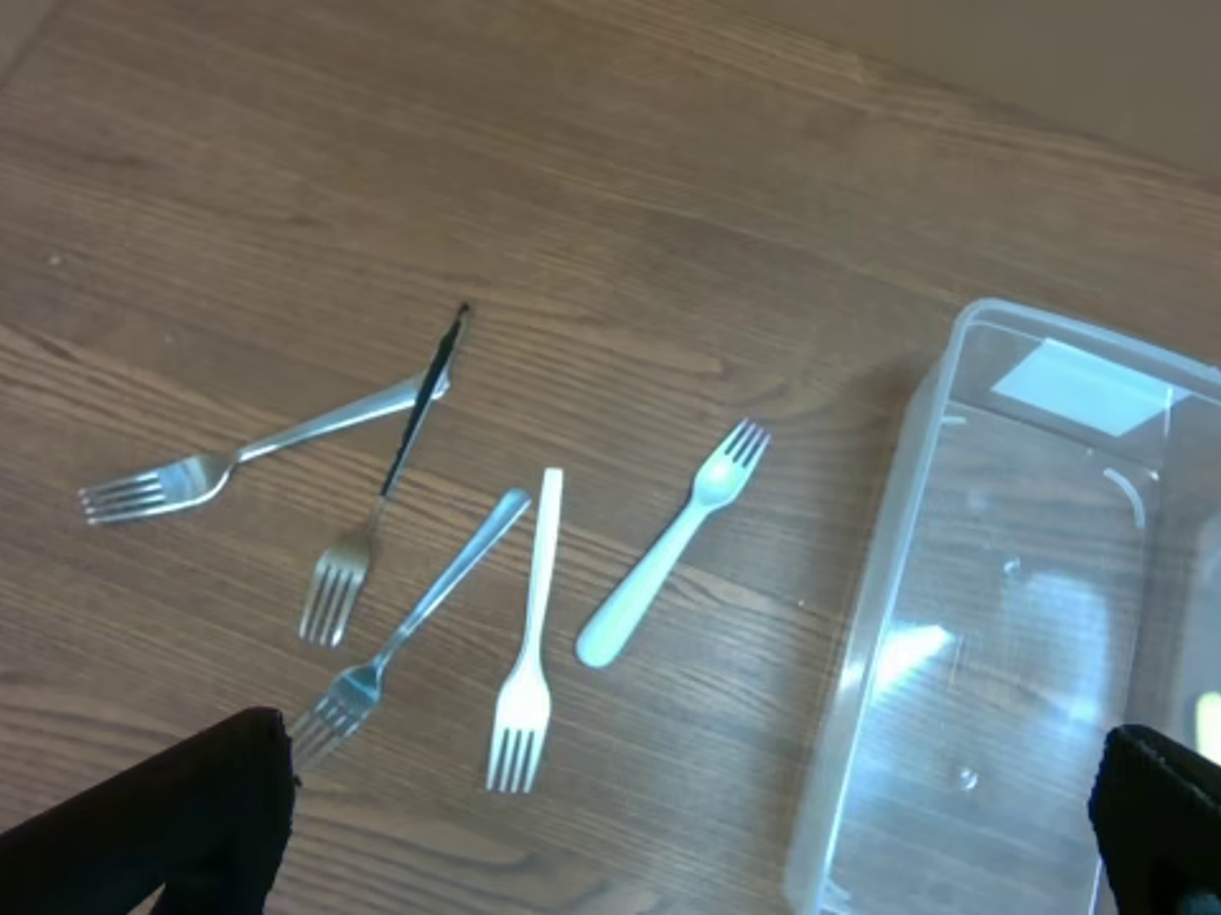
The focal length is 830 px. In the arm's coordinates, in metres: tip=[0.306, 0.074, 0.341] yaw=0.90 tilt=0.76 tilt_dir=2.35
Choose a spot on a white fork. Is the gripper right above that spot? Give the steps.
White fork: at (522, 702)
Where the gripper would land: (612, 723)
Error right in the picture: about -0.046 m
Error up in the picture: about 0.010 m
Picture right, in the arm's axes = (cos(yaw), sin(yaw)) = (cos(0.90), sin(0.90)) = (0.622, 0.783)
Picture up, in the arm's axes = (-sin(yaw), cos(yaw)) = (-0.783, 0.622)
Move = error right * picture right + error up * picture up = -0.046 * (0.622, 0.783) + 0.010 * (-0.783, 0.622) = (-0.036, -0.030) m
Goal = tip + move = (0.306, 0.074) + (-0.036, -0.030) = (0.270, 0.044) m
Length of the move = sqrt((-0.036)^2 + (-0.030)^2) = 0.047 m
Lined up (within 0.02 m)? 0.047 >= 0.02, so no
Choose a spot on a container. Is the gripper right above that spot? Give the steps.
Container: at (1077, 601)
Where the gripper would land: (612, 723)
Error right in the picture: about 0.261 m
Error up in the picture: about 0.070 m
Picture right, in the arm's axes = (cos(yaw), sin(yaw)) = (cos(0.90), sin(0.90)) = (0.622, 0.783)
Picture up, in the arm's axes = (-sin(yaw), cos(yaw)) = (-0.783, 0.622)
Move = error right * picture right + error up * picture up = 0.261 * (0.622, 0.783) + 0.070 * (-0.783, 0.622) = (0.108, 0.248) m
Goal = tip + move = (0.306, 0.074) + (0.108, 0.248) = (0.414, 0.322) m
Length of the move = sqrt(0.108^2 + 0.248^2) = 0.270 m
Lined up (within 0.02 m)? 0.270 >= 0.02, so no
